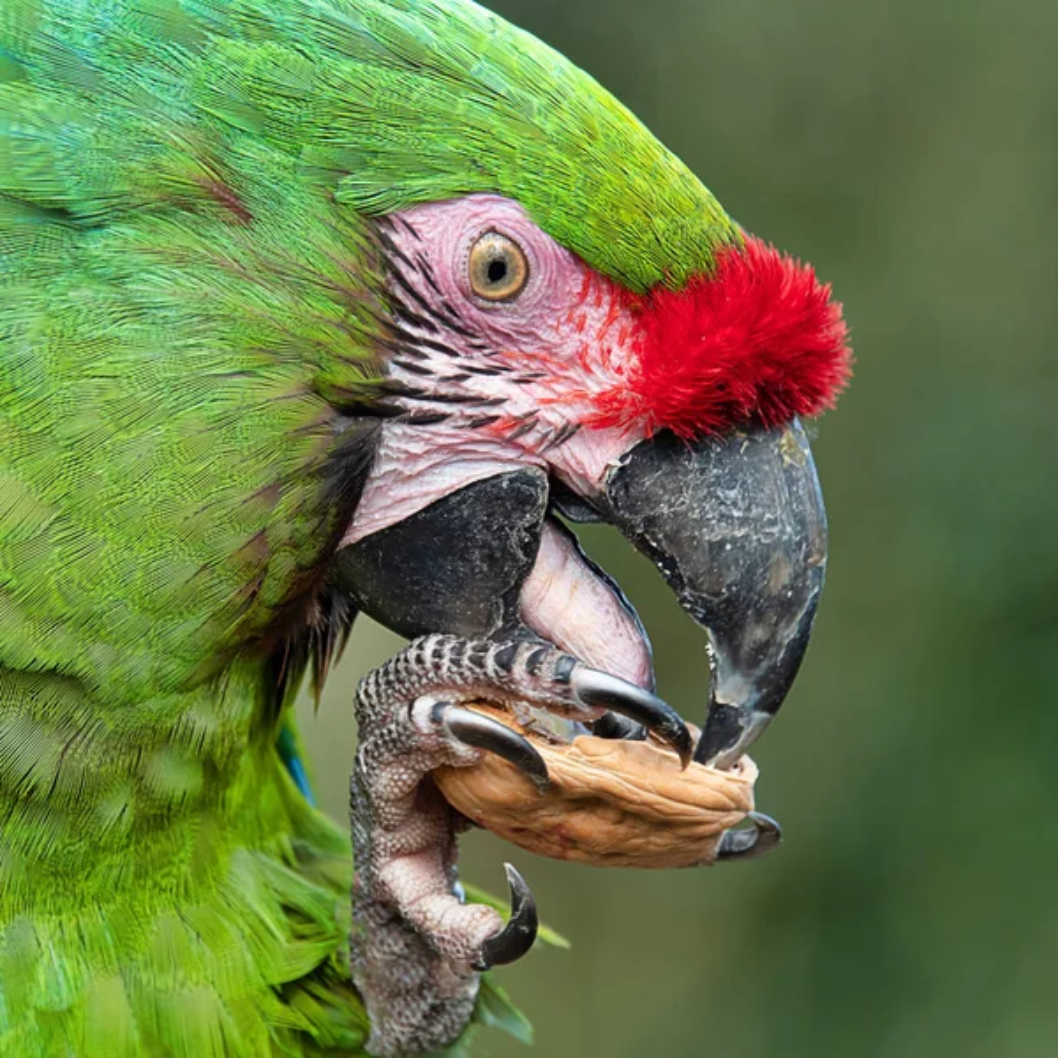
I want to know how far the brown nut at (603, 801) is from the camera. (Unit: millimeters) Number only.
272
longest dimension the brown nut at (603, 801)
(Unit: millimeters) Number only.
42
